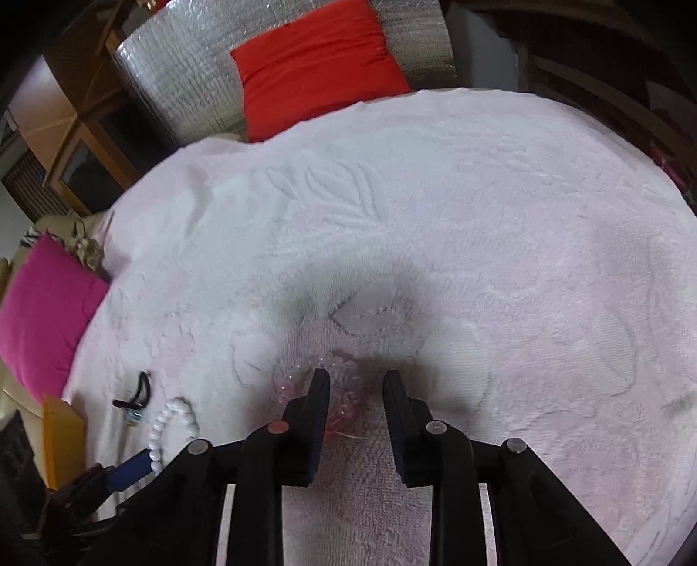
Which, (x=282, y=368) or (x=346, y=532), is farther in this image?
(x=282, y=368)

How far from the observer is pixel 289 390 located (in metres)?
0.144

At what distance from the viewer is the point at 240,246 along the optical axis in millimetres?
235

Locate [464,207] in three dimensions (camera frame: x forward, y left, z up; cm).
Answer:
(17.2, -8.1, 7.2)

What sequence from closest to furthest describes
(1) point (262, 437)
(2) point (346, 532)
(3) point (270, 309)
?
1. (1) point (262, 437)
2. (2) point (346, 532)
3. (3) point (270, 309)

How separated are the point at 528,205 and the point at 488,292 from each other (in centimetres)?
8.8

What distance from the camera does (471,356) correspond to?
0.124 m

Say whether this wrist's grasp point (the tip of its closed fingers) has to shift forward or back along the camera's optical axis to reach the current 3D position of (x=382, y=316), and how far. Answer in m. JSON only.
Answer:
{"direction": "forward", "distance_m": 0.019}

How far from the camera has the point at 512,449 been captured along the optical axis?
6.5 cm

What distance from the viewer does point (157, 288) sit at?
27.3cm

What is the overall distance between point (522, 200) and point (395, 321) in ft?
0.452

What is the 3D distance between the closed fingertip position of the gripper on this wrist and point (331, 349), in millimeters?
26

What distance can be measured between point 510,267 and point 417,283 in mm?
59

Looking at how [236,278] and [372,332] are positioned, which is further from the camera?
[236,278]

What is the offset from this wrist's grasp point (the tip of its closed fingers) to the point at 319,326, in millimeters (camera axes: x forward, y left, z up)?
(27, 21, 25)

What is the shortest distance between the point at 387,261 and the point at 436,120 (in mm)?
237

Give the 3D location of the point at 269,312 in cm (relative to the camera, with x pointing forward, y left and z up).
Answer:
(17.5, 5.6, -0.4)

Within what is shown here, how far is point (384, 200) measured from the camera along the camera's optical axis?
200 mm

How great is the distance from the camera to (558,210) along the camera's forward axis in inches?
5.76

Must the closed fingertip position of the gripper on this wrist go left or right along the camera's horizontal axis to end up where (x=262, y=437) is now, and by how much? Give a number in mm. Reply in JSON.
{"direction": "left", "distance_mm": 29}

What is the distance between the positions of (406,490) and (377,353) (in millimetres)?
72

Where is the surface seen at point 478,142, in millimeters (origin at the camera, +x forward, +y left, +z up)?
(213, -127, 167)

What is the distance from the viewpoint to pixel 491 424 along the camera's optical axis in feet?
0.346

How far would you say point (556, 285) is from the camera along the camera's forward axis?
0.125 meters

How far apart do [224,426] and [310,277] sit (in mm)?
116

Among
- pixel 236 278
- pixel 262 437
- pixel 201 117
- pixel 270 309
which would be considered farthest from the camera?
pixel 201 117

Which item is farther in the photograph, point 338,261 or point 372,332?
point 338,261
